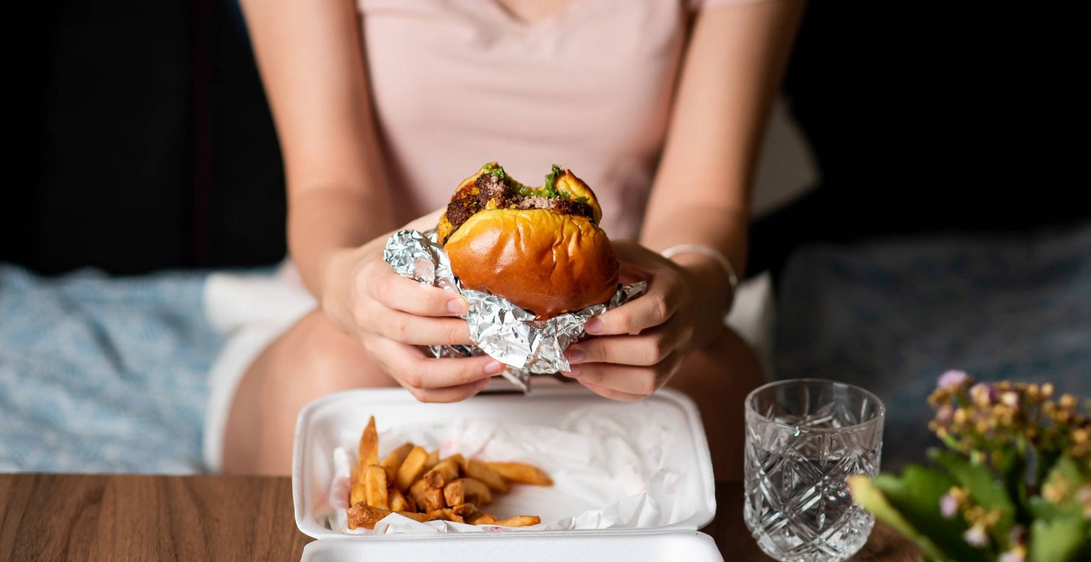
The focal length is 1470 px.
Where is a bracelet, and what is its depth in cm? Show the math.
Position in the image: (706, 253)
Edge pixels: (672, 245), (737, 276)
Span in the image = sqrt((737 - 672)^2 + (276 - 245)^2) = 72 px
Physical span ≈ 4.8 cm
Distance = focal length * physical span / span in the image = 1470 * 4.8 / 72 = 98.0 cm
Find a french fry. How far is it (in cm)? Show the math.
Position in the image: (374, 516)
Edge pixels: (348, 516), (426, 515)
Span in the image = sqrt((426 - 348)^2 + (516 - 515)^2) = 78 px
Physical span ≈ 3.9 cm
Distance = focal length * physical span / span in the image = 1470 * 3.9 / 78 = 73.5 cm
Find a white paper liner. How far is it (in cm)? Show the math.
Position in the image: (570, 455)
Edge pixels: (335, 471), (682, 471)
Span in the image = 682 - 335 = 347 px
Physical span ≈ 19.2 cm
Distance = focal length * physical span / span in the image = 1470 * 19.2 / 347 = 81.3 cm
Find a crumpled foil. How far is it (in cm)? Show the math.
Position in the image: (496, 314)
Edge pixels: (383, 255), (566, 347)
Span in the image = sqrt((566 - 383)^2 + (347 - 255)^2) = 205 px
Physical span ≈ 10.4 cm
Distance = focal length * physical span / span in the image = 1470 * 10.4 / 205 = 74.6 cm
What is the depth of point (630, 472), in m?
0.806
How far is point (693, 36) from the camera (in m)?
1.158
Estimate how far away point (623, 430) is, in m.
0.848
